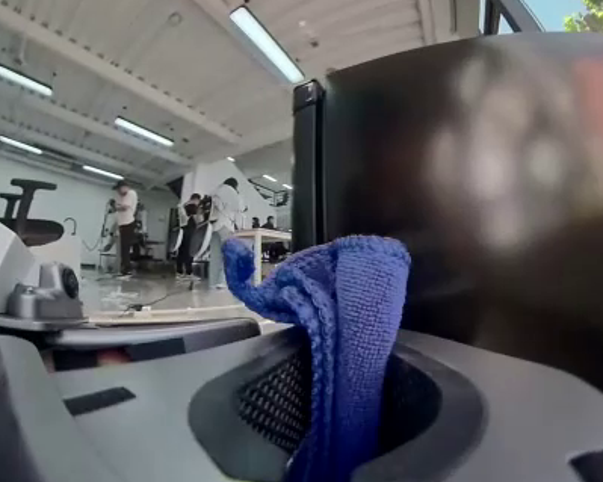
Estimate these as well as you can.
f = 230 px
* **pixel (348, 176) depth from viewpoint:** 0.143 metres.
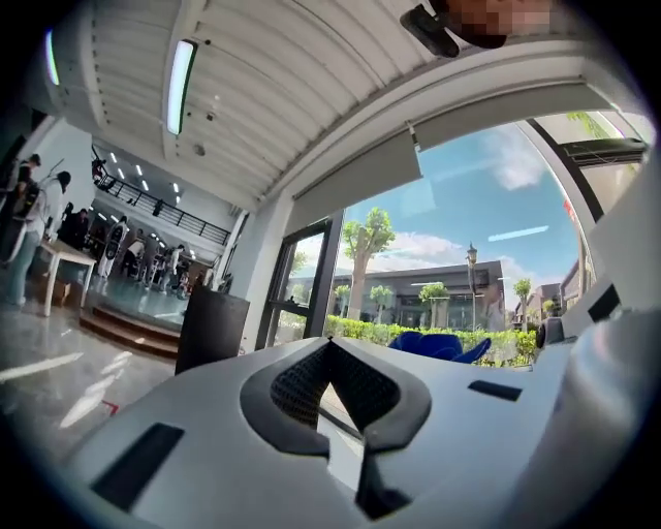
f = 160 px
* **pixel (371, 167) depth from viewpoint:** 1.214 metres.
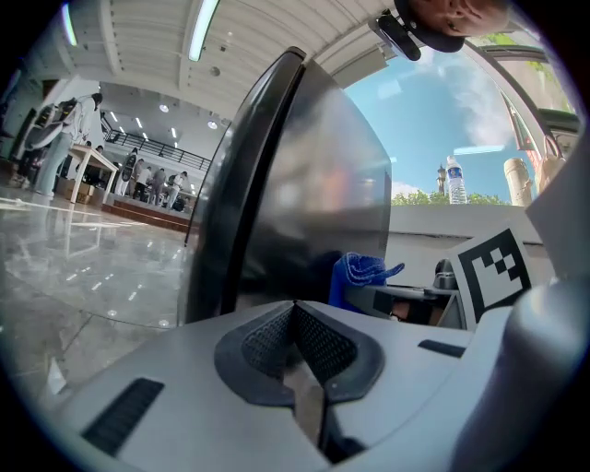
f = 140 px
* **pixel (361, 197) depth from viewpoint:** 0.219 metres.
